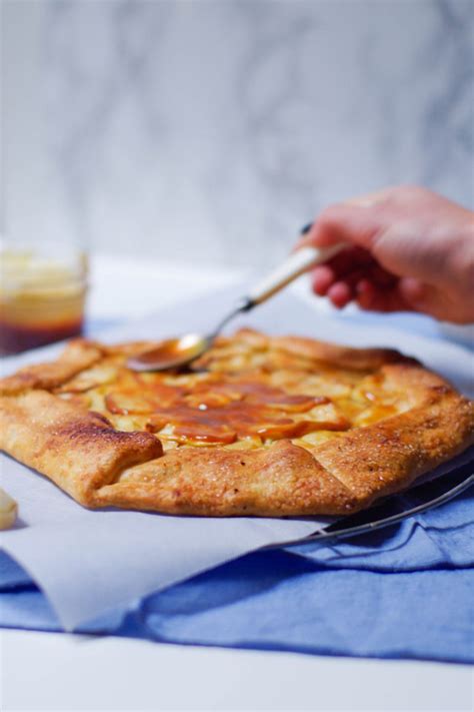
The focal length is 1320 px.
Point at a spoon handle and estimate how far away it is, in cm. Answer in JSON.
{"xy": [291, 270], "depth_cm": 73.3}
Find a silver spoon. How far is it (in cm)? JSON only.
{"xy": [247, 303], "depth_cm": 73.0}
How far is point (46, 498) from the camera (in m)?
0.573
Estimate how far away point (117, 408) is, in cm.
63.9
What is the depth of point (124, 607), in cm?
51.8
